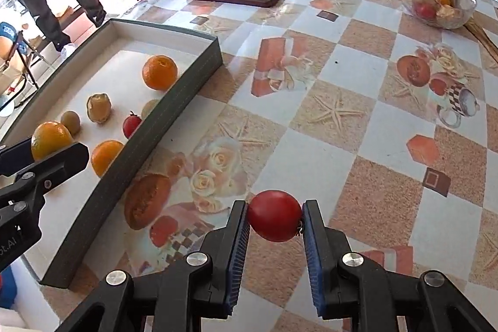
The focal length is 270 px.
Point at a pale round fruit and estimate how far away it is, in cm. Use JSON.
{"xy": [150, 107], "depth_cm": 22.5}
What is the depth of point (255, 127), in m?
0.232
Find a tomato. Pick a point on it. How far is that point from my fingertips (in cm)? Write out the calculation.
Where the fingertips would meet: at (278, 213), depth: about 12.9 cm
Tomato: at (275, 215), depth: about 11.0 cm
Forward = object depth - fingertip depth = 11.0 - 12.9 = -1.9 cm
Right of the fingertips: about -0.1 cm
Down from the fingertips: about -0.4 cm
Straight-line distance = sqrt(forward^2 + right^2 + down^2) = sqrt((-1.9)^2 + (-0.1)^2 + (-0.4)^2) = 1.9 cm
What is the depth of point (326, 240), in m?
0.088
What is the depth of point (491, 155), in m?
0.201
